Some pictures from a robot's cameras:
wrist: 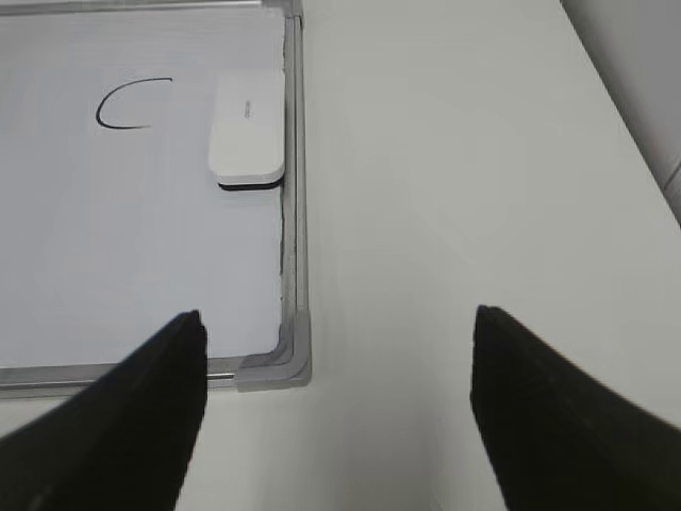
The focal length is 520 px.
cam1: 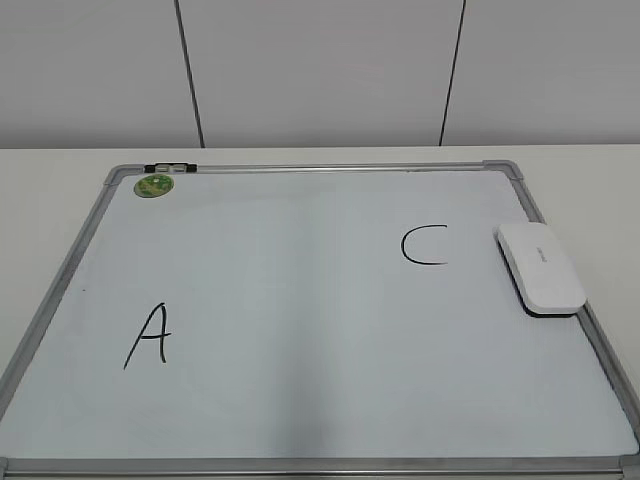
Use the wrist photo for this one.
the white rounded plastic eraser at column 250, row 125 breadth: 60 millimetres
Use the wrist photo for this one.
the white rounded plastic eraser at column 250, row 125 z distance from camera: 433 millimetres
